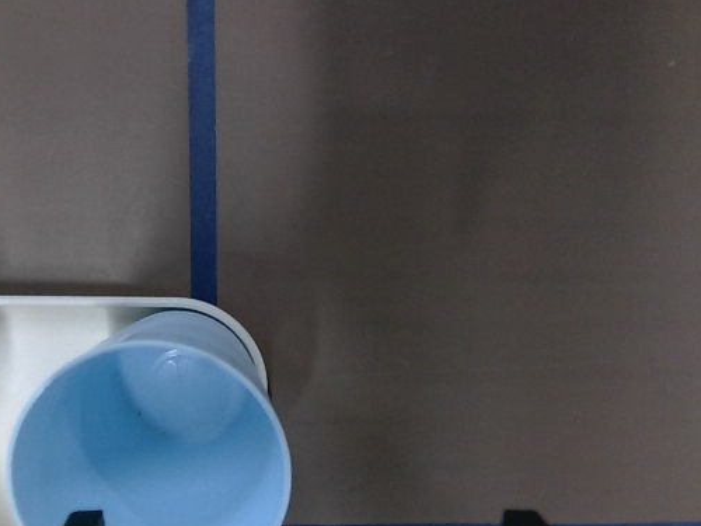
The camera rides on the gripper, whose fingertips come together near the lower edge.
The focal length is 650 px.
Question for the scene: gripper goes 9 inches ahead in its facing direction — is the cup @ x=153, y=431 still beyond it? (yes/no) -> no
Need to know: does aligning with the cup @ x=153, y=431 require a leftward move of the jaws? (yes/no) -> yes
